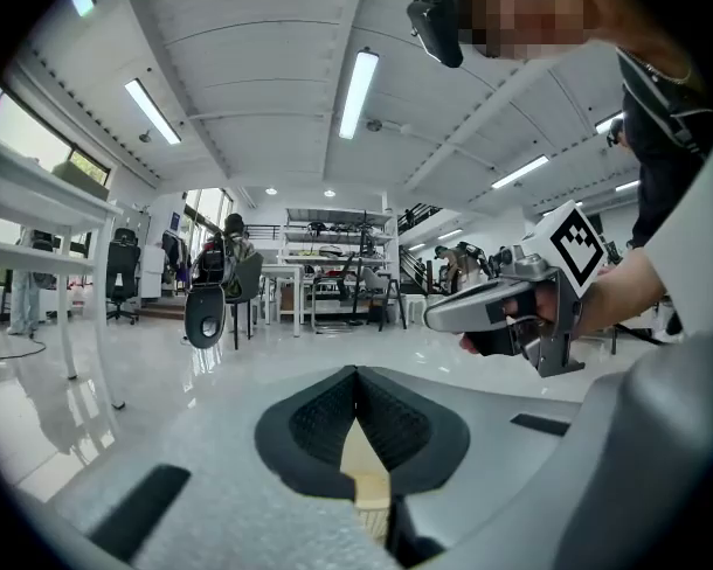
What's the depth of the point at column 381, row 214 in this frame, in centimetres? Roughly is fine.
302 centimetres
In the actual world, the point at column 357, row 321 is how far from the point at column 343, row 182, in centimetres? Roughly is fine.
288 centimetres
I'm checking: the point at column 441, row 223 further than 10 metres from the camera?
nope
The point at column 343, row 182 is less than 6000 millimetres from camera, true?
yep
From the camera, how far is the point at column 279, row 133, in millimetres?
2124 millimetres
